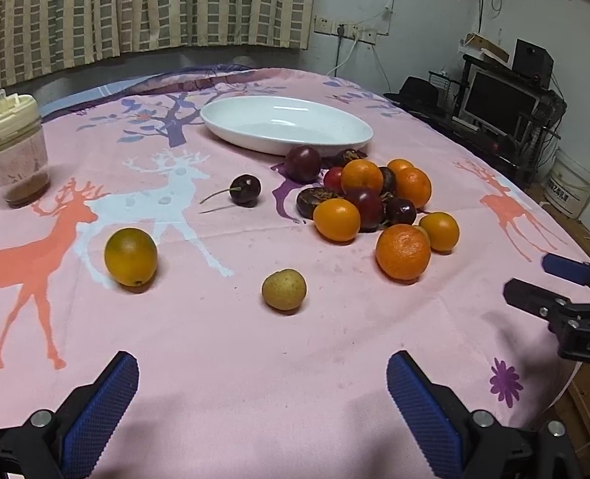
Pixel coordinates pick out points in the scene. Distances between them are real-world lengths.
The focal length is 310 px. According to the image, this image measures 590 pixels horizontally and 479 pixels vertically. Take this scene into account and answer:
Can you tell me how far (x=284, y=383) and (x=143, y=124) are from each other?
0.475 m

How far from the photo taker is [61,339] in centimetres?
14.3

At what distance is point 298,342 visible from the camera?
0.574ft

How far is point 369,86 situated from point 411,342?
1.557m

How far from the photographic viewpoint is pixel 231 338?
17.0 centimetres

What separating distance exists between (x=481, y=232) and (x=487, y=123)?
1475 mm

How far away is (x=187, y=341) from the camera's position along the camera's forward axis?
0.532 ft

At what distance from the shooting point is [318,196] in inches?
10.81

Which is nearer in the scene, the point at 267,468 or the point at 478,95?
the point at 267,468

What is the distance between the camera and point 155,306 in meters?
0.178

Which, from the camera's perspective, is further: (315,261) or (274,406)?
(315,261)

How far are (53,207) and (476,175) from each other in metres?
0.604

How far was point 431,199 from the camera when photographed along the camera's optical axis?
13.94 inches

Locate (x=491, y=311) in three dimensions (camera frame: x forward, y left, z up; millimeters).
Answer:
(202, -159, -52)

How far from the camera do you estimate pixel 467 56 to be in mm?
1253

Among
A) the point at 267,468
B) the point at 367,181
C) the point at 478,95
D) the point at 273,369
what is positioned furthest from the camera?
the point at 478,95

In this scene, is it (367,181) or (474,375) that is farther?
(367,181)

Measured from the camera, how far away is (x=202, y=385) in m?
0.140

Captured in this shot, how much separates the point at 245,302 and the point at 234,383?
6.1 centimetres

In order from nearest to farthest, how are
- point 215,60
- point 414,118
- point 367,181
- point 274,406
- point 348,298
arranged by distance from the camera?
point 274,406
point 348,298
point 367,181
point 414,118
point 215,60

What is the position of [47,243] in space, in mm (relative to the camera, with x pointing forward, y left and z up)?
(203, 215, 2)

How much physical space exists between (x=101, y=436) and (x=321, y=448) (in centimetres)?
9.7

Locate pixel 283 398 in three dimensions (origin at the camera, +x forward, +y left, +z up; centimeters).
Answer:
(13.7, 0.4, -7.8)
